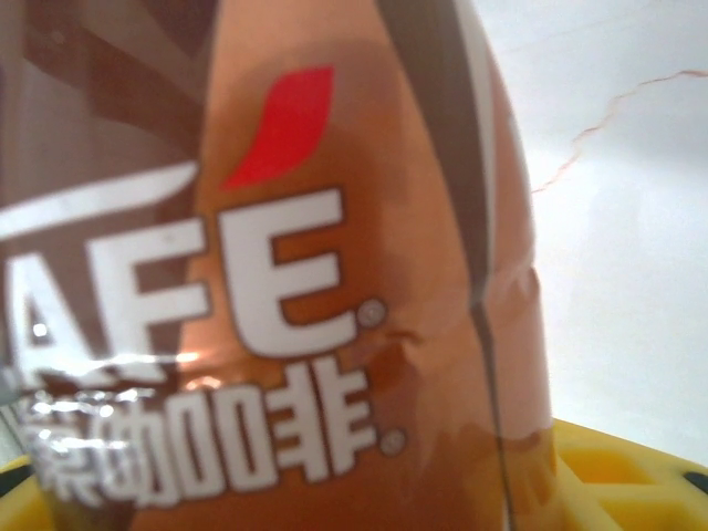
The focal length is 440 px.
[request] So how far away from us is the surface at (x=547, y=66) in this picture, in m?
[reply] 0.208 m
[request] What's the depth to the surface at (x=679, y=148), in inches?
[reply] 6.9 in
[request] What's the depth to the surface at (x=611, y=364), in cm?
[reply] 18.7 cm
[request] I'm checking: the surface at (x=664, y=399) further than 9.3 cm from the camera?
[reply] Yes
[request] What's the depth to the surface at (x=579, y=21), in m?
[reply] 0.200 m
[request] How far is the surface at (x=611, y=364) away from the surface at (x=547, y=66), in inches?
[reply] 5.6 in
